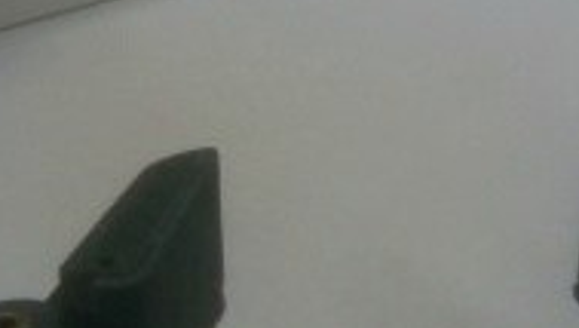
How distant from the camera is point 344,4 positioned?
1.065 feet

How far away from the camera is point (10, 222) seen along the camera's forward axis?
26.4cm

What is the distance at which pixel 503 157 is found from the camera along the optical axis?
242mm

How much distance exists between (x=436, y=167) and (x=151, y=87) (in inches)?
5.25

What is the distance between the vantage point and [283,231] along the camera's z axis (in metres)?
0.237

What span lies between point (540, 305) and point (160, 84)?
18.6cm

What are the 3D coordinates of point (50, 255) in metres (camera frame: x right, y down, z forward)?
(-0.086, 0.033, 0.249)

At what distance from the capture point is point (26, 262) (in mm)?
249

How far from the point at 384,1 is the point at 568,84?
0.100 meters

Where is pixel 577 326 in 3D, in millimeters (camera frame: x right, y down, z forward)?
(86, 49, 193)

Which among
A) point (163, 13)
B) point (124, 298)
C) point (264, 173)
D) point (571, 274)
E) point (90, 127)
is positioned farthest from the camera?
point (163, 13)

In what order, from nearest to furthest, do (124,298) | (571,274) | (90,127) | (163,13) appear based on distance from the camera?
(124,298) → (571,274) → (90,127) → (163,13)

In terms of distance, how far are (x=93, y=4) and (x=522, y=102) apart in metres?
0.234

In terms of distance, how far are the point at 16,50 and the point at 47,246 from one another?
0.138 meters

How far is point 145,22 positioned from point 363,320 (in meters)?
0.204

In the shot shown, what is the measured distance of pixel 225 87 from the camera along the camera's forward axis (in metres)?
0.293

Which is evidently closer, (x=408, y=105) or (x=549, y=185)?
(x=549, y=185)

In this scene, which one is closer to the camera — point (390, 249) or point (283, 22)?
point (390, 249)

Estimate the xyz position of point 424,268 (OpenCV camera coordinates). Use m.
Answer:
(0.045, 0.034, 0.217)

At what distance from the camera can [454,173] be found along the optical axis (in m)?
0.241

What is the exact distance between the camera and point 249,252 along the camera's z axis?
0.233 metres

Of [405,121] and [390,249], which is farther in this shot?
[405,121]

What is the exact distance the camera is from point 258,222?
0.793 feet
